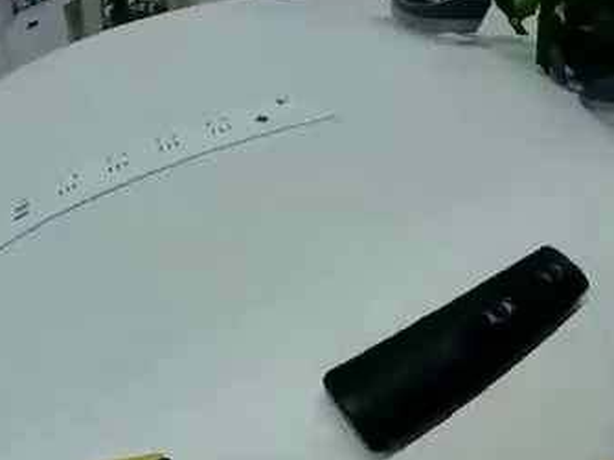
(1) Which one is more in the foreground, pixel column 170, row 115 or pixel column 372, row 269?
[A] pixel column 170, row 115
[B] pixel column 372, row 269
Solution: B
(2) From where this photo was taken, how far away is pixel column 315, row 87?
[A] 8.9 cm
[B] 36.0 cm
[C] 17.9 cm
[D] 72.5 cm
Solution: B
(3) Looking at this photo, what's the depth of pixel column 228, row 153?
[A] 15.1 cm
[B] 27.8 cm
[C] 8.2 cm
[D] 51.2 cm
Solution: B
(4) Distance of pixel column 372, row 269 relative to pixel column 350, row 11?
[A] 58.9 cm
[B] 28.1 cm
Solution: A
